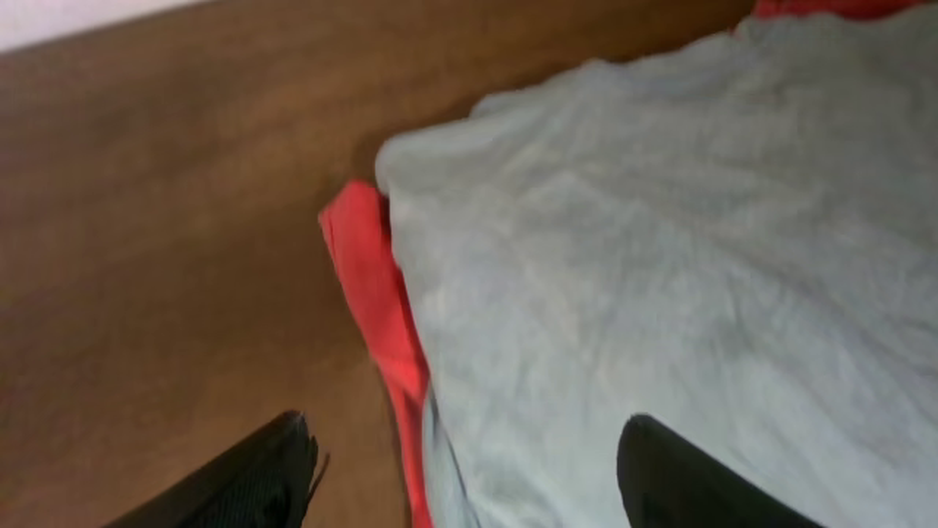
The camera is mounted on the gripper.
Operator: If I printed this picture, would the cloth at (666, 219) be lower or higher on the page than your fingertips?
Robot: The cloth at (666, 219) is higher in the picture.
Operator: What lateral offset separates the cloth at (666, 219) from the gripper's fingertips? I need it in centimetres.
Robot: From here, 8.8 cm to the right.
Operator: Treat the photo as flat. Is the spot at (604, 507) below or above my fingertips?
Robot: In the photo, the spot at (604, 507) is below the fingertips.
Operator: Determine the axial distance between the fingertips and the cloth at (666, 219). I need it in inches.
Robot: About 5.0 in.
